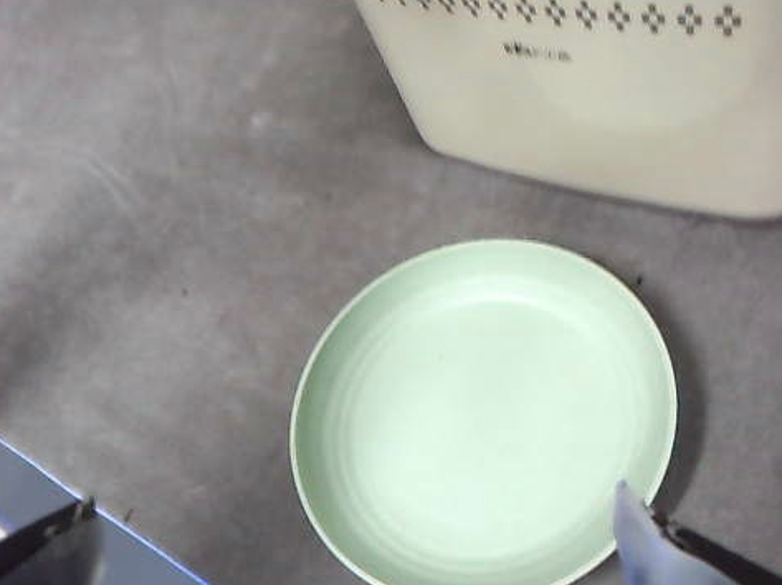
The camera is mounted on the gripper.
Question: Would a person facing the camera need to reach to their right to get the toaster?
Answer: no

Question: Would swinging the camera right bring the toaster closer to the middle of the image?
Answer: yes

